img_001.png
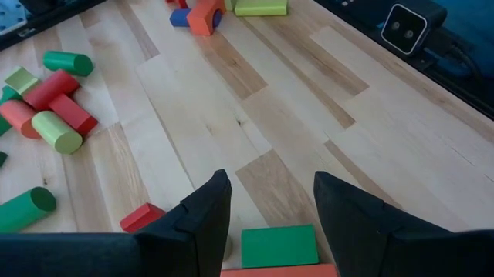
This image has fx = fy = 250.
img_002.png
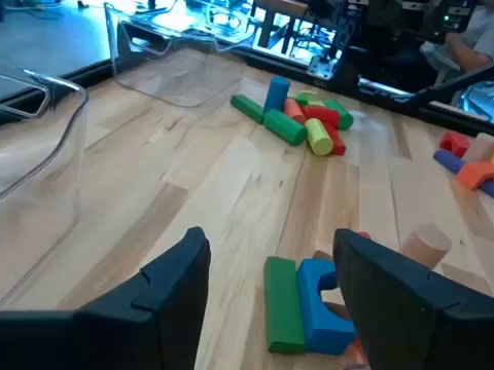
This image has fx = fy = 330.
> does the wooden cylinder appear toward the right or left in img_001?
Left
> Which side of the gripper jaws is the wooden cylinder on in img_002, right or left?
Right
